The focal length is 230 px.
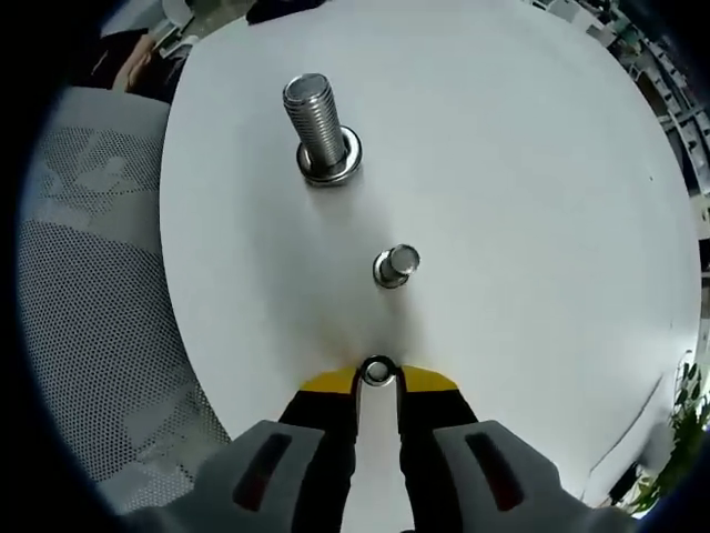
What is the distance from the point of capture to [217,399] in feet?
0.409

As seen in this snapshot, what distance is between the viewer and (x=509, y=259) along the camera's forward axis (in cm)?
12.8

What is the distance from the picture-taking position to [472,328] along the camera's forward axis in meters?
0.126

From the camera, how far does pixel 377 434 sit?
12.2 centimetres

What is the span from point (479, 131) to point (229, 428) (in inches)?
11.37

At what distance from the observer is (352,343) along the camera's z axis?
0.126 m

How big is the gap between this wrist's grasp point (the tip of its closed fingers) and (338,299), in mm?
47

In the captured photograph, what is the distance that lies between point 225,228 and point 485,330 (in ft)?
0.580

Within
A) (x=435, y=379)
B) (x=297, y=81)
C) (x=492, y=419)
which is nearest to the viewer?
(x=297, y=81)

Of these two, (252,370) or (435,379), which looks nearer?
(435,379)

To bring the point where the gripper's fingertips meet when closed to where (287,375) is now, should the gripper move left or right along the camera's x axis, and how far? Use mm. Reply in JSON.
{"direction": "left", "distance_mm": 61}

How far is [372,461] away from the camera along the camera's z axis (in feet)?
0.395

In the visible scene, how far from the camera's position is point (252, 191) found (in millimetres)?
133

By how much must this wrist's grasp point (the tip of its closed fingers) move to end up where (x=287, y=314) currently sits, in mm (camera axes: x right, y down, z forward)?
(-59, -27, 0)

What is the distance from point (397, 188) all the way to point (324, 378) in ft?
0.356

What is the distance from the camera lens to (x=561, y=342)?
12.4cm

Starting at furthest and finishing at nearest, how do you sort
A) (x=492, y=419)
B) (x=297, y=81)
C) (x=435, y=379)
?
(x=492, y=419), (x=435, y=379), (x=297, y=81)

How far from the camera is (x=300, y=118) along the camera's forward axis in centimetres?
7.7

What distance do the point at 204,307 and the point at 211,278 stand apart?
21mm

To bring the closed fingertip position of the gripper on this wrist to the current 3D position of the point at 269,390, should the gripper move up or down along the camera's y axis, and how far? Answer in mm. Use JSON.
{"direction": "down", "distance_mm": 24}

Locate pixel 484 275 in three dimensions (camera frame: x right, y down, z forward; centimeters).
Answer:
(6.8, 0.6, 12.8)

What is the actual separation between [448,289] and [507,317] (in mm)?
45

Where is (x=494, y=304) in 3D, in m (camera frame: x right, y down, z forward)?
(0.075, 0.023, 0.127)

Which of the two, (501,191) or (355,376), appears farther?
(501,191)

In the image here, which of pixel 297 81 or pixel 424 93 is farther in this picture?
pixel 424 93

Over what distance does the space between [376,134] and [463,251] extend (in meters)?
0.091

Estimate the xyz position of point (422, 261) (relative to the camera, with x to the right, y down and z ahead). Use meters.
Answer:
(0.029, -0.003, 0.129)
